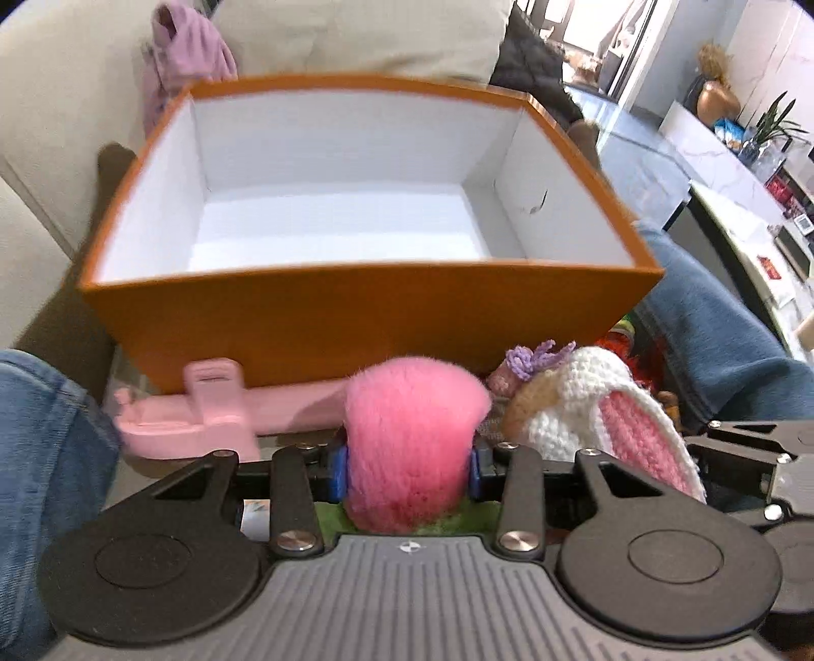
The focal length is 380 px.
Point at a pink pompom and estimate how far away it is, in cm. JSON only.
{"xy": [413, 414], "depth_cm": 11.9}
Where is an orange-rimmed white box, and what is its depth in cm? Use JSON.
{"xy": [298, 228], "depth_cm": 29.8}
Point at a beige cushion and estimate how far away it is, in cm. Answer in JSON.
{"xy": [405, 37], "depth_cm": 37.2}
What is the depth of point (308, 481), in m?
0.08
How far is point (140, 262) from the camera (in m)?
0.16
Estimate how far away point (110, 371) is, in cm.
20.7
